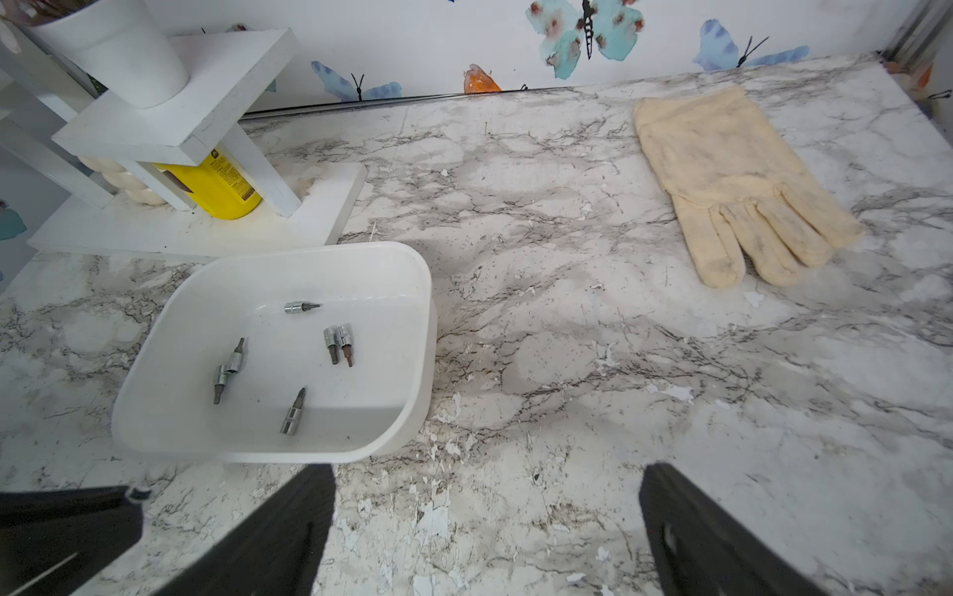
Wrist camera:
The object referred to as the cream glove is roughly 24 cm long.
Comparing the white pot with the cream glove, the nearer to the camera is the white pot.
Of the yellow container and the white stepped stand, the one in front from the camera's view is the white stepped stand.
